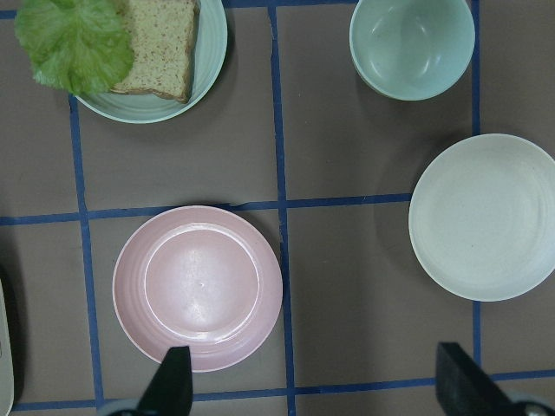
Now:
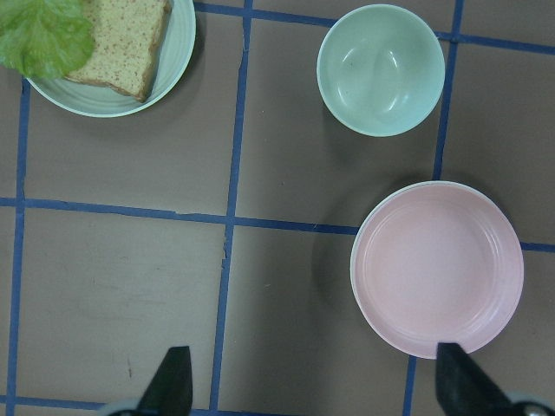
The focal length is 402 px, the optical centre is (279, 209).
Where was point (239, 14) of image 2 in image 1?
[264, 4]
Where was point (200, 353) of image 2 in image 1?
[272, 334]
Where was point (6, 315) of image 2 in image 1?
[85, 324]
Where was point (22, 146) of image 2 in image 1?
[77, 162]
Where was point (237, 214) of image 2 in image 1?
[288, 197]
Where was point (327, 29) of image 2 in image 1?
[351, 5]
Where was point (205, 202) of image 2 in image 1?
[256, 190]
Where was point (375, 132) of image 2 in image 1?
[414, 96]
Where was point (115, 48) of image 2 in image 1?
[154, 55]
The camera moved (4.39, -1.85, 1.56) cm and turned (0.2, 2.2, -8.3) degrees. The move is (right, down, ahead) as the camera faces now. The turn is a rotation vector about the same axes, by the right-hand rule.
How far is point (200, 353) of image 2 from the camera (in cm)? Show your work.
Match in image 1: (272, 334)
Lens distortion: small
Corrected for the turn = (272, 334) rotated by (-0.2, -2.2, 8.3) degrees = (238, 332)
Parallax in x = 238 - 200 = 38 px
Pixels from centre = 238 - 279 = -41 px
Depth = (focal length * move right - pixels from centre * move ahead) / parallax = (402 * 4.39 - (-41) * 1.56) / 38 = (1764.78 - (-63.96)) / 38 = 1828.74 / 38 = 48.1 cm
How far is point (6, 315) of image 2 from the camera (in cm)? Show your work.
Match in image 1: (85, 324)
Lens distortion: small
Corrected for the turn = (85, 324) rotated by (-0.2, -2.2, 8.3) degrees = (50, 297)
Parallax in x = 50 - 6 = 44 px
Pixels from centre = 50 - 279 = -229 px
Depth = (focal length * move right - pixels from centre * move ahead) / parallax = (402 * 4.39 - (-229) * 1.56) / 44 = (1764.78 - (-357.24)) / 44 = 2122.02 / 44 = 48.2 cm
